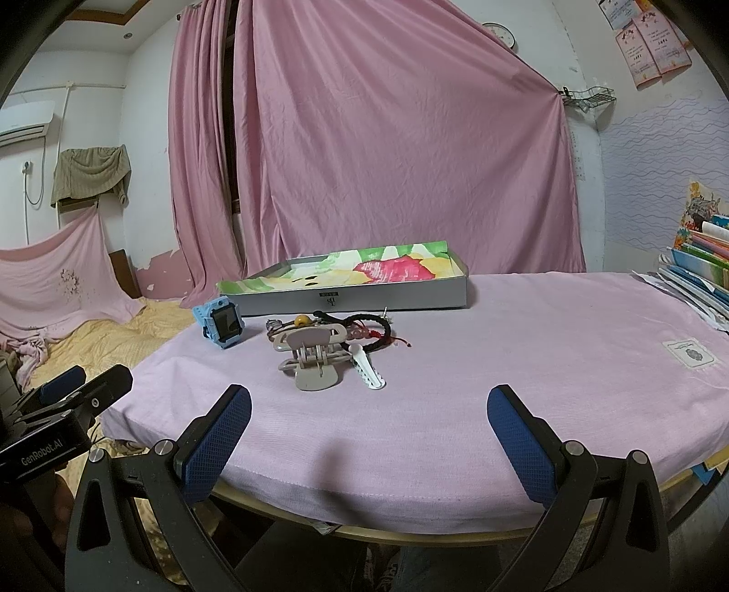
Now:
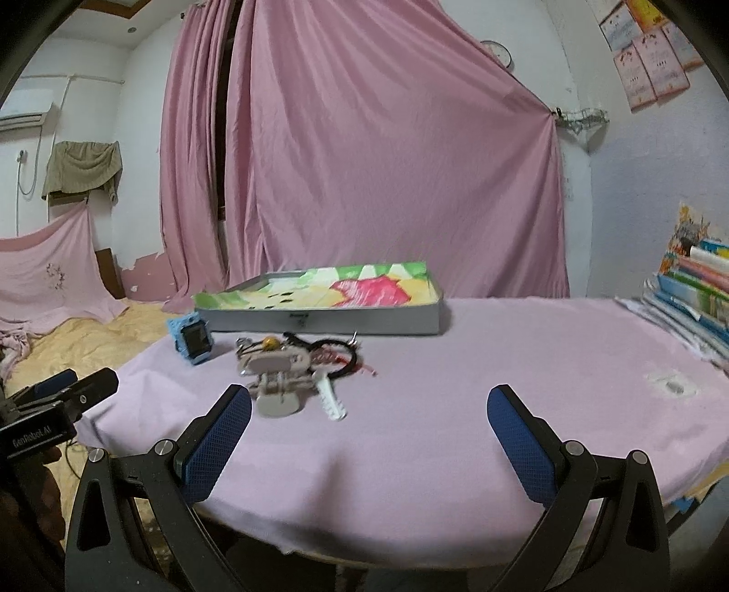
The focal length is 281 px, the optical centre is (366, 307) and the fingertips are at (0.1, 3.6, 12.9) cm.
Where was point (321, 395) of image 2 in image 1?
[359, 366]
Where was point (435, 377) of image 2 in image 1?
[467, 347]
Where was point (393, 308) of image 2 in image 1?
[421, 282]
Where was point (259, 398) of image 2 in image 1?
[297, 373]
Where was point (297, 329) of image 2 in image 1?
[326, 308]
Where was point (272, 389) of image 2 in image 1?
[310, 363]
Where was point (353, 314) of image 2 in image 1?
[383, 290]
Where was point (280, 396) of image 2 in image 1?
[319, 369]
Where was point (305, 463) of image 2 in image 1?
[344, 435]
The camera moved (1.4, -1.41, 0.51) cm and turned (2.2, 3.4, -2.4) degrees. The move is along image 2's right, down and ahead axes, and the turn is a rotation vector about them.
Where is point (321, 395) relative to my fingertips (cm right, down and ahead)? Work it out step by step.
In image 1: (359, 366)
Lens distortion: too large to triangulate
Depth ≈ 21.6 cm
Right of the camera ≈ -3.6 cm
Down from the camera ≈ 7.1 cm
Offset = (right, down, depth) - fingertips = (-3.6, 7.1, 21.6) - (0.1, 3.6, 12.9) = (-3.7, 3.5, 8.7) cm
Between the fingers? no
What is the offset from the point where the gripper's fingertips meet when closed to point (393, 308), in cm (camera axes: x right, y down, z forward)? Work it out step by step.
In image 1: (421, 282)
Lens distortion: small
Corrected for the turn = (421, 282) rotated by (-2.2, -3.4, 2.4) degrees = (405, 295)
Parallax in y = 295 - 308 = -13 px
Pixels from centre = 295 - 307 = -12 px
Depth = (focal length * move down - pixels from centre * move ahead) / parallax = (281 * (-1.41) - (-12) * 0.51) / (-13) = (-396.21 - (-6.12)) / (-13) = -390.09 / (-13) = 30.0 cm
Right of the camera = (x - centre x) * depth / focal length = (393 - 366) * 30.0 / 281 = 2.9 cm
Down from the camera = (y - centre y) * depth / focal length = (308 - 307) * 30.0 / 281 = 0.1 cm
Offset = (right, down, depth) - fingertips = (2.9, 0.1, 30.0) - (0.1, 3.6, 12.9) = (2.8, -3.5, 17.1) cm
Between the fingers? no
